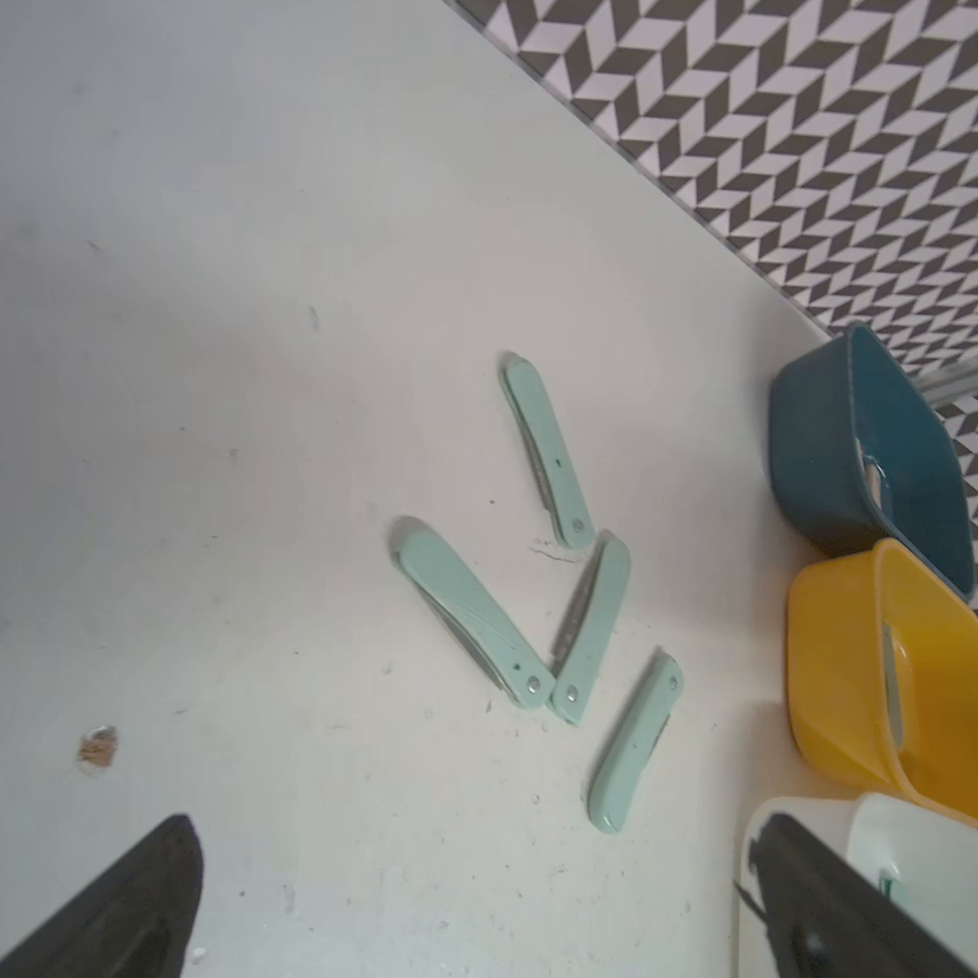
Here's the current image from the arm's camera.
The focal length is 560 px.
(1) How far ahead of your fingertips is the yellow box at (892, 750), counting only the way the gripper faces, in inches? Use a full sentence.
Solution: The yellow box at (892, 750) lies ahead of the gripper tips, along the gripper axis, by 7.3 in.
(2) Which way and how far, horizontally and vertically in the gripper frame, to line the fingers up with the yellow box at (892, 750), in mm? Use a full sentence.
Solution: The alignment correction needed for the yellow box at (892, 750) in the end effector's frame is 268 mm to the right and 188 mm down.
